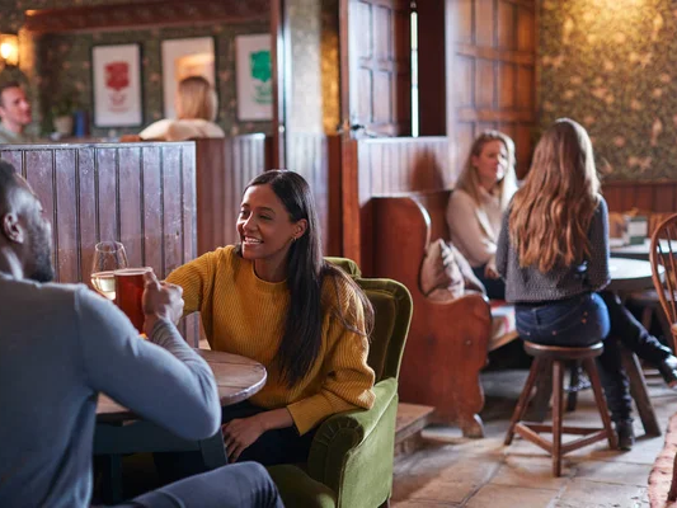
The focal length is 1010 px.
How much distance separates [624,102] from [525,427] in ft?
11.6

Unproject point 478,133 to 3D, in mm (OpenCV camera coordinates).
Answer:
(898, -771, 6501)

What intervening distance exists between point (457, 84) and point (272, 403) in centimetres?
398

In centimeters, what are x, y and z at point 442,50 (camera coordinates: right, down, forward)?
(62, -121, 600)

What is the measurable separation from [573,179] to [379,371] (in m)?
1.62

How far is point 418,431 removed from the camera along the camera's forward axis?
14.8 ft

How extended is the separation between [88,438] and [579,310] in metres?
2.87

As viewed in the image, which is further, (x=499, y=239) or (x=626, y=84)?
(x=626, y=84)

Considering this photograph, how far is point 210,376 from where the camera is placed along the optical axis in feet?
5.89

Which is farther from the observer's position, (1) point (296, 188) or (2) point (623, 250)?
(2) point (623, 250)

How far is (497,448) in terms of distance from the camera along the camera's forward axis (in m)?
4.48

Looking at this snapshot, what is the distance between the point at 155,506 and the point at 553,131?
287cm

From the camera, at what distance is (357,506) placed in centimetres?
259

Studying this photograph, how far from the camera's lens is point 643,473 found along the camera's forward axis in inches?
160

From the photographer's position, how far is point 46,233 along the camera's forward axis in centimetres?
171

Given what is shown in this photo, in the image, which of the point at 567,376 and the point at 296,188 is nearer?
the point at 296,188

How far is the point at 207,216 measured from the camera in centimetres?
493

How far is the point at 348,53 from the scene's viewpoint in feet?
16.8

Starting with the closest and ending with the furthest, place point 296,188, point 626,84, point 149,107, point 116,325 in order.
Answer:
point 116,325, point 296,188, point 626,84, point 149,107

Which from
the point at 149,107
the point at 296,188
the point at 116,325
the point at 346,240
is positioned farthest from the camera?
the point at 149,107

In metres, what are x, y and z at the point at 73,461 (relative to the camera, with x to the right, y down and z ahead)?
(-0.42, 0.33, 1.61)

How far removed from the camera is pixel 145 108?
8740 mm

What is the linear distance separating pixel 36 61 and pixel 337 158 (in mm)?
4692
